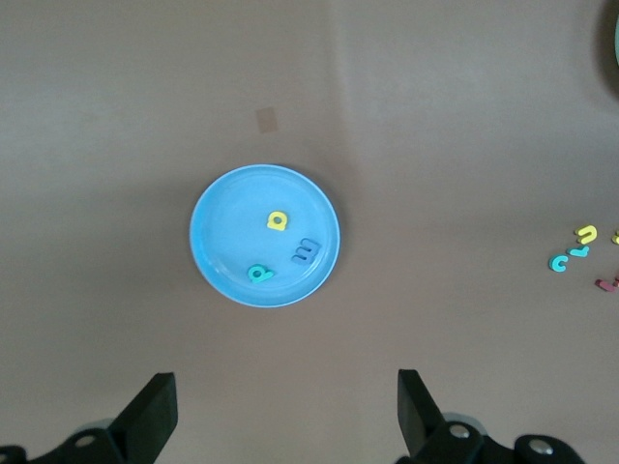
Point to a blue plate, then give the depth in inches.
(x=227, y=208), 19.8 inches
